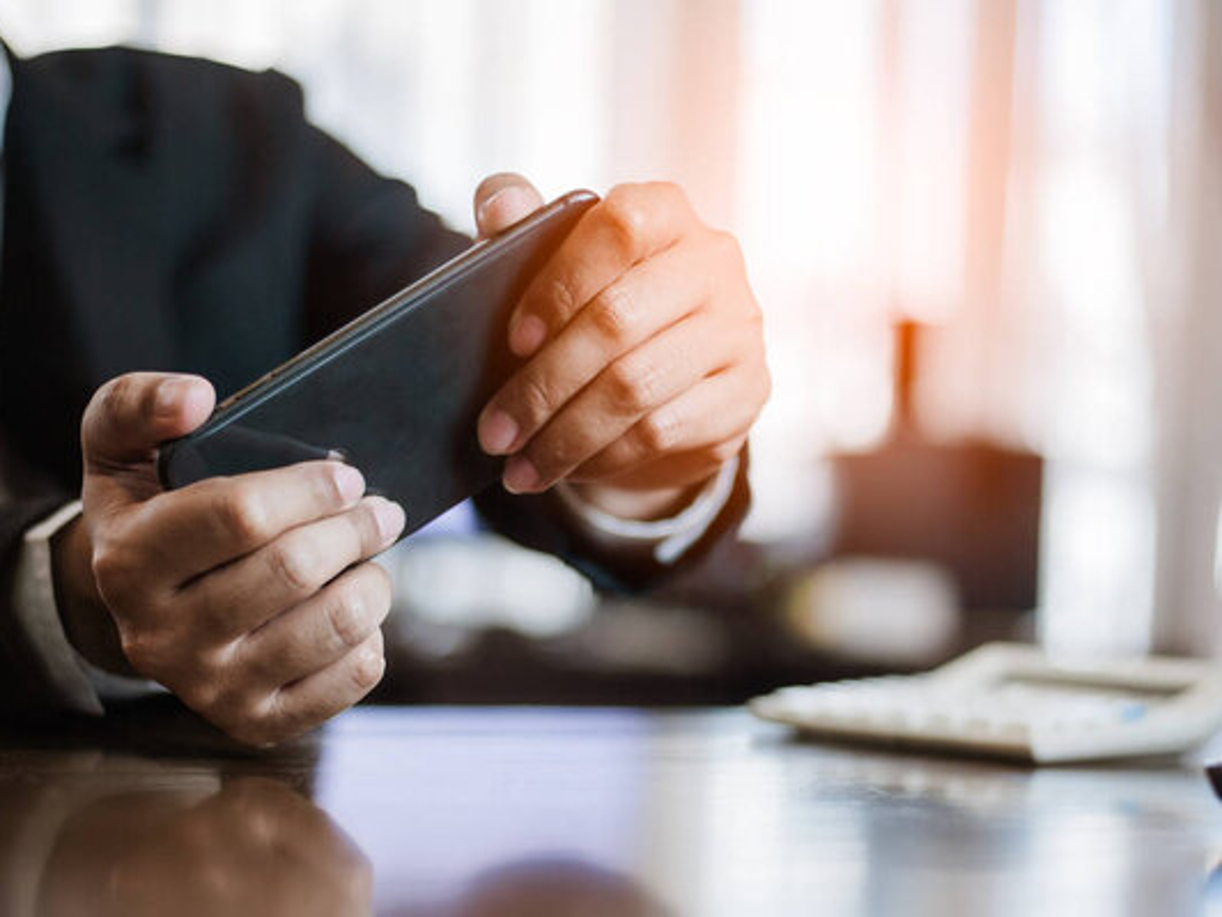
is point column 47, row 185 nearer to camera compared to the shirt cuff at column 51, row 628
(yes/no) no
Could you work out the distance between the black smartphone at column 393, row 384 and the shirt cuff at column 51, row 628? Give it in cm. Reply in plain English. Going straight from the black smartphone at column 393, row 384 to the shirt cuff at column 51, row 628 covers 16.0 centimetres.
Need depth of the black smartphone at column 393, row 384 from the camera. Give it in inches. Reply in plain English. The depth of the black smartphone at column 393, row 384 is 22.5 inches.
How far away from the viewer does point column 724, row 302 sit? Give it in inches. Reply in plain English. The range from the camera to point column 724, row 302 is 25.5 inches.
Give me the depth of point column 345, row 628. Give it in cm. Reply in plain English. The distance from the camera to point column 345, row 628 is 56.3 centimetres.
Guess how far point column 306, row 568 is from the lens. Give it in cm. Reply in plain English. Relative to the camera, point column 306, row 568 sits at a depth of 54.5 centimetres.
